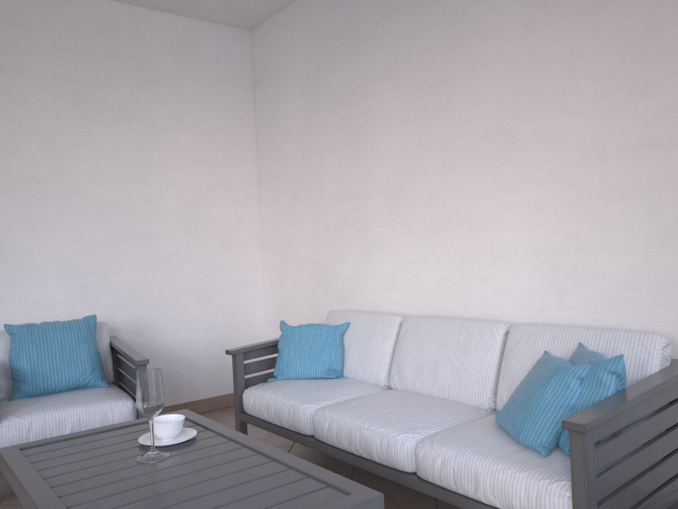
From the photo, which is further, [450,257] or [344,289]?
[344,289]

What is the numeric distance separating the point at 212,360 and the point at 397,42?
2.57 meters

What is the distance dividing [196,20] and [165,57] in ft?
1.35

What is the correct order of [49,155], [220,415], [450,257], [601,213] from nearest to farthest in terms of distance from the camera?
[601,213] < [450,257] < [49,155] < [220,415]

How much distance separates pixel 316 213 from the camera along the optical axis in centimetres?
403

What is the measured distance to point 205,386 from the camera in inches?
170

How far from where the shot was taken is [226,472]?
1.75 metres

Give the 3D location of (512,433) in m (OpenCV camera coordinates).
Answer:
(0.61, 0.63, 2.06)

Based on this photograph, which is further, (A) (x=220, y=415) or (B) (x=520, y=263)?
(A) (x=220, y=415)

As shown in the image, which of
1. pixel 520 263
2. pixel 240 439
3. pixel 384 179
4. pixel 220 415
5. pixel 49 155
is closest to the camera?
pixel 240 439

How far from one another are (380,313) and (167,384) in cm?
176

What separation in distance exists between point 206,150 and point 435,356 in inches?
97.4

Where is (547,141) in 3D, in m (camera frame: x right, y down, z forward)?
(0.93, -0.50, 2.62)

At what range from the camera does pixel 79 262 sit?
150 inches

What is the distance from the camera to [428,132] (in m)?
3.18

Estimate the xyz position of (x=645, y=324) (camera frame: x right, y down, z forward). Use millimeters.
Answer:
(1208, 275, 2312)

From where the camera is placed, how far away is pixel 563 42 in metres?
2.54

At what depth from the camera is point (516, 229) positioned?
2767 millimetres

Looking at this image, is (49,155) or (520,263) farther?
(49,155)

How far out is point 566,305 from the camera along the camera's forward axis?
2.58 m

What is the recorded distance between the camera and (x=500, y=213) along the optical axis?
283cm

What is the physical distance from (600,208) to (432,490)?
133 cm

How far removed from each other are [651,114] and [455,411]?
1424 millimetres
